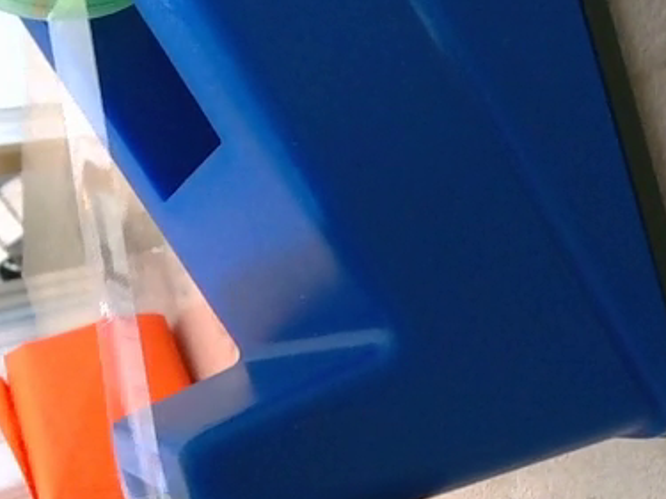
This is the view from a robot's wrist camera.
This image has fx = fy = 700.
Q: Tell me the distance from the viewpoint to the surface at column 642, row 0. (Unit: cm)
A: Depth: 9.0 centimeters.
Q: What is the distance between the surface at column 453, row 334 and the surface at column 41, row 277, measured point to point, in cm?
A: ~73.6 centimeters
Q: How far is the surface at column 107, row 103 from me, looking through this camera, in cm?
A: I'd estimate 10.4 centimeters.
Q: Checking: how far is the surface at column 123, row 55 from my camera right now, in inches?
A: Approximately 4.1 inches.
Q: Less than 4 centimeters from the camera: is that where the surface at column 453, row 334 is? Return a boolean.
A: false
